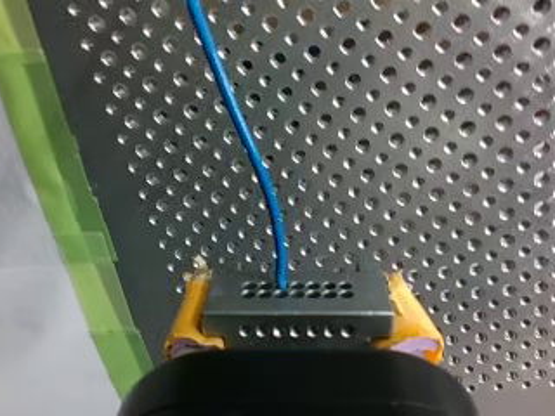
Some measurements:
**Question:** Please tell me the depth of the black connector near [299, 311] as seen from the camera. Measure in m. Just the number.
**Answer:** 0.111

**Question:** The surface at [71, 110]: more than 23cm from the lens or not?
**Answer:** yes

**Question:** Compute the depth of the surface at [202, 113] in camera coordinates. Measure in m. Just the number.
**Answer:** 0.324

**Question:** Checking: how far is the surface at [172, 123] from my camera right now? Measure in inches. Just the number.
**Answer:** 13.0

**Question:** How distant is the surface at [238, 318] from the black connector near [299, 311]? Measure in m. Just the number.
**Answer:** 0.013

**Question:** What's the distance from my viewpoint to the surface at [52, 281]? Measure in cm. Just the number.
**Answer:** 40.8

